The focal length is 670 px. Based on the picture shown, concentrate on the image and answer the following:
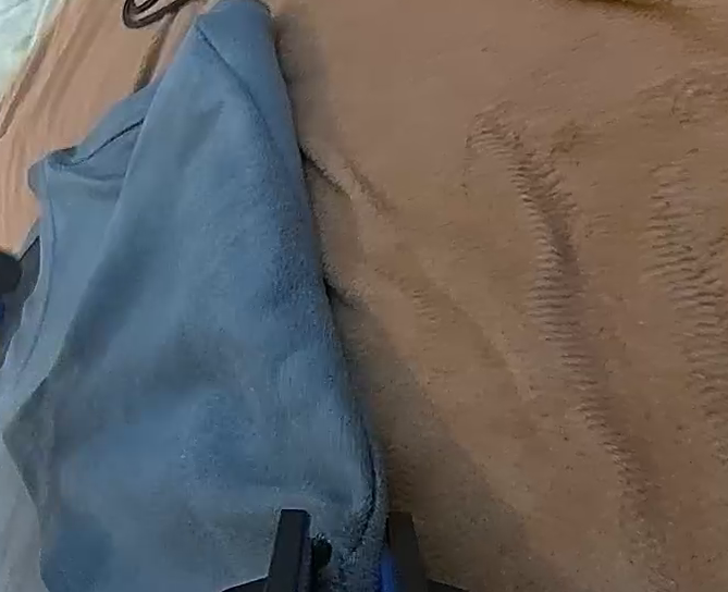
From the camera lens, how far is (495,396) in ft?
0.423

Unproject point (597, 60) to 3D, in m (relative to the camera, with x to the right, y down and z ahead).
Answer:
(0.053, -0.054, 0.143)

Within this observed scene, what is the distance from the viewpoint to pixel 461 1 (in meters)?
0.180

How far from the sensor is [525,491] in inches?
4.64

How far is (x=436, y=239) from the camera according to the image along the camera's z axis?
15.2cm

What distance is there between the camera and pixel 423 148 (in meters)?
0.165

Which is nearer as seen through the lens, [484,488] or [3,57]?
[484,488]

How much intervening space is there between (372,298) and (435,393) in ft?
0.098

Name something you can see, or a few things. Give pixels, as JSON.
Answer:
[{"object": "T-shirt", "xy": [187, 332]}]

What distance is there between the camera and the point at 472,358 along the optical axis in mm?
135

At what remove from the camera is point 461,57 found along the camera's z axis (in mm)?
170

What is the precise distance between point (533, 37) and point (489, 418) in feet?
0.308

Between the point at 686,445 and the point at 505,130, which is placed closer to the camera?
the point at 686,445

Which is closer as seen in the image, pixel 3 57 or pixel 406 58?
pixel 406 58

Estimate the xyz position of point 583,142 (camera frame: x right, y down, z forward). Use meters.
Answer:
(0.046, -0.033, 0.138)

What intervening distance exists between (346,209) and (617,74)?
75mm

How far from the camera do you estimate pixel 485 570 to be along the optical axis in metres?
0.116
